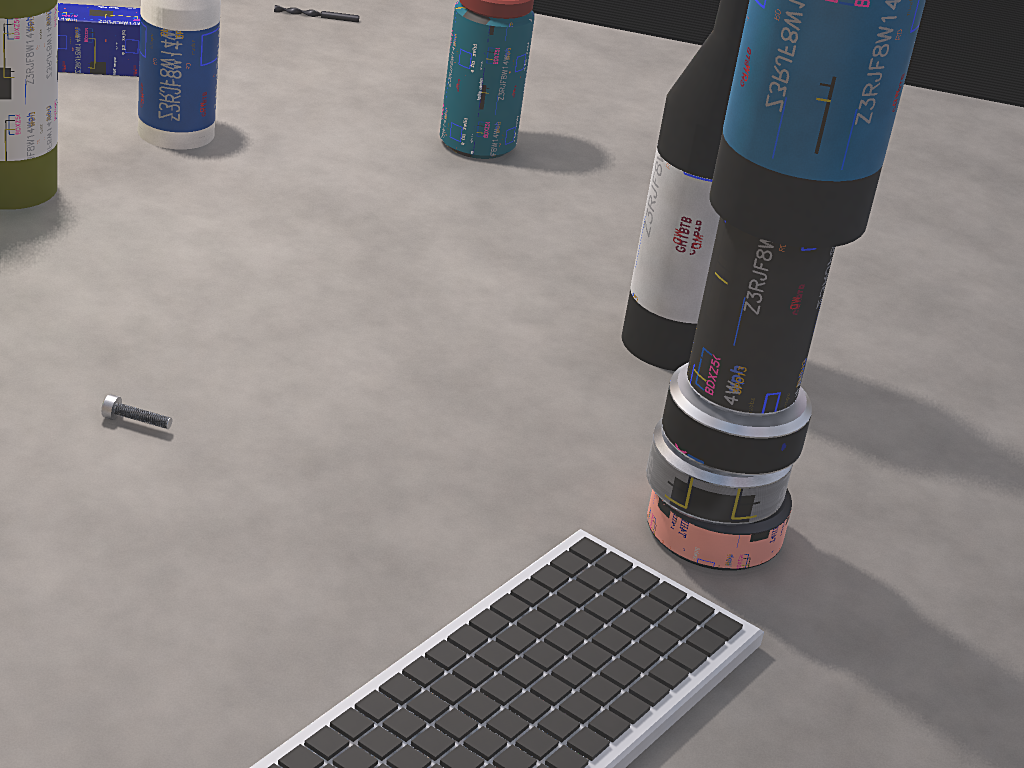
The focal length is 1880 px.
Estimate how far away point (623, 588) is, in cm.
107.6
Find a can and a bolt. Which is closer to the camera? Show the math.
Can: at (756, 322), depth ≈ 104.5 cm
Bolt: at (130, 412), depth ≈ 117.3 cm
Depths: 104.5 < 117.3
Answer: can
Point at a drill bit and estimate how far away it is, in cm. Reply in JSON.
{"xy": [317, 13], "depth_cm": 177.1}
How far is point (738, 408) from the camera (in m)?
1.075
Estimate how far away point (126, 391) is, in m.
1.209
